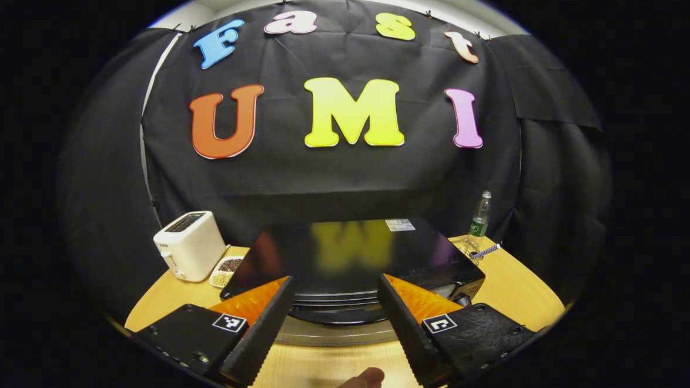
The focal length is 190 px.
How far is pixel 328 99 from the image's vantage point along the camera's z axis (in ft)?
1.708

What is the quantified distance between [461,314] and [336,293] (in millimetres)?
129

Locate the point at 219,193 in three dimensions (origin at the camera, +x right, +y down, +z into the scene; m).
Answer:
(-0.419, -0.006, 0.528)

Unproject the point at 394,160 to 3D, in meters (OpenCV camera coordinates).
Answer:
(0.158, -0.123, 0.580)

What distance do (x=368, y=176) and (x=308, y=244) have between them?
1.232 feet

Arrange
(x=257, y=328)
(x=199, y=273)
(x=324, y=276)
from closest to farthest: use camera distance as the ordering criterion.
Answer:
(x=257, y=328) → (x=324, y=276) → (x=199, y=273)

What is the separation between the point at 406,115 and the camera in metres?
0.559

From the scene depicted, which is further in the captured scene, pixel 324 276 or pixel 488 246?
pixel 488 246

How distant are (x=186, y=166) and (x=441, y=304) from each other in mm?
762

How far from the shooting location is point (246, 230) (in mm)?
565

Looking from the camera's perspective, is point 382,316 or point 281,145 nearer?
point 382,316

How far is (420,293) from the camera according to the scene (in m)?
0.101

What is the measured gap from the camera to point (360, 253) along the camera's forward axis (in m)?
0.236

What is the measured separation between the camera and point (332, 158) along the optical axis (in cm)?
55.8

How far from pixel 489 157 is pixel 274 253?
0.864 m

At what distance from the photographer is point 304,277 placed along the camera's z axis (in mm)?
185

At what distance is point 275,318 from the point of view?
84 mm

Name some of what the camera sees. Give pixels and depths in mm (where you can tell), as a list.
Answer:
- bottle [481, 214]: 439 mm
- silver curved handle [330, 334]
- black electric oven [354, 250]: 244 mm
- white toaster [190, 243]: 311 mm
- striped stick [483, 253]: 311 mm
